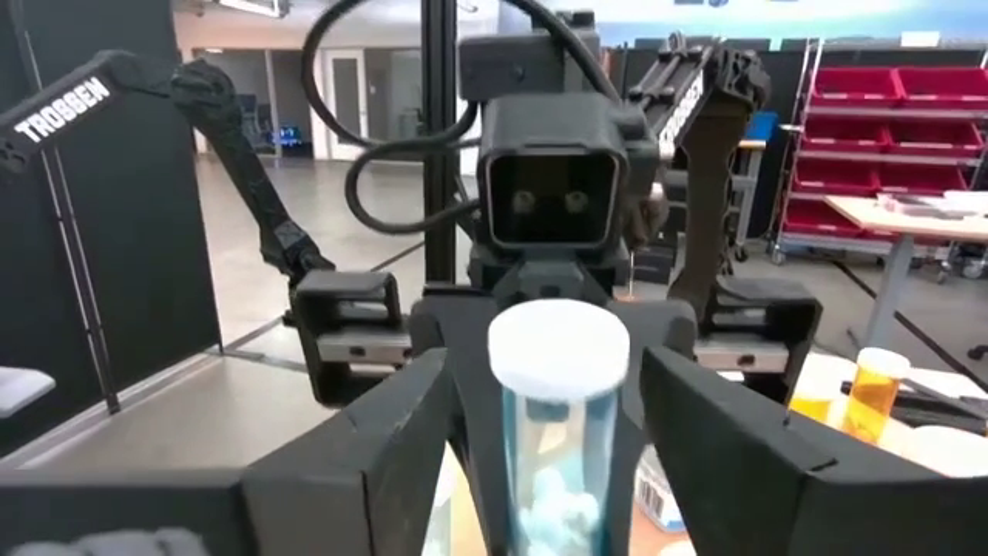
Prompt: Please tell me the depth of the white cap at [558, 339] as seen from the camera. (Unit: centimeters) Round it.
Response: 9 cm

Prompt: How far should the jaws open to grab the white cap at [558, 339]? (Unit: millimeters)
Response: 26 mm

